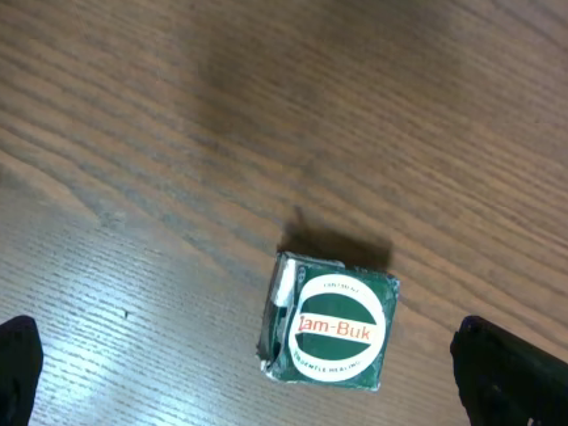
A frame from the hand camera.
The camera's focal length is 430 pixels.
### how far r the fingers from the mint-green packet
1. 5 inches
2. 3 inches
1.

